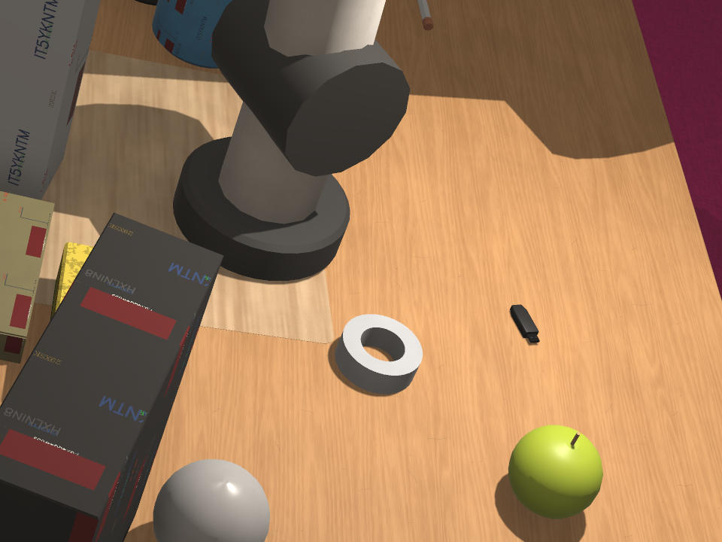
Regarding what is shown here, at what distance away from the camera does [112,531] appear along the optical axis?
0.753 m

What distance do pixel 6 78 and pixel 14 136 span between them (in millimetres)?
46

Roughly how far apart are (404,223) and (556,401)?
19.2cm

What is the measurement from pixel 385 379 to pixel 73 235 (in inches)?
9.36

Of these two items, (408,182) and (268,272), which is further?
(408,182)

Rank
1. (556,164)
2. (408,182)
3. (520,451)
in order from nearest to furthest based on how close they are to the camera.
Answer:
(520,451) < (408,182) < (556,164)

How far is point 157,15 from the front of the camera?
1256 millimetres

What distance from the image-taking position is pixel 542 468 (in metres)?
0.978

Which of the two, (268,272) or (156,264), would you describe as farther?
(268,272)

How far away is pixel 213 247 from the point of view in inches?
42.55

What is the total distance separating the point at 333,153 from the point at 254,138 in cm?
5.7

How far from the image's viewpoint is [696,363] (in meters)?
1.178

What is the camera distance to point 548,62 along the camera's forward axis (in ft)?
4.718

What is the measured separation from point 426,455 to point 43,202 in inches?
12.17

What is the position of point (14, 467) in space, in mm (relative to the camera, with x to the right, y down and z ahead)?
(-143, 81, 640)

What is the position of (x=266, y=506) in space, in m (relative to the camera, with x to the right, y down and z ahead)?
(-0.054, 0.134, 0.878)

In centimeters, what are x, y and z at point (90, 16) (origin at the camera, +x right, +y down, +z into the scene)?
(-17.8, -16.7, 101.5)

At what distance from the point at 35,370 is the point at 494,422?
0.452 metres

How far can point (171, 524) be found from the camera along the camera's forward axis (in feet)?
2.813

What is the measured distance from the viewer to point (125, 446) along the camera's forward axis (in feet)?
2.185

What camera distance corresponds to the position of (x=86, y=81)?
3.937 feet

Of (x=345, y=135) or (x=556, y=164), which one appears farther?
(x=556, y=164)

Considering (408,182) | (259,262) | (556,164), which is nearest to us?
(259,262)
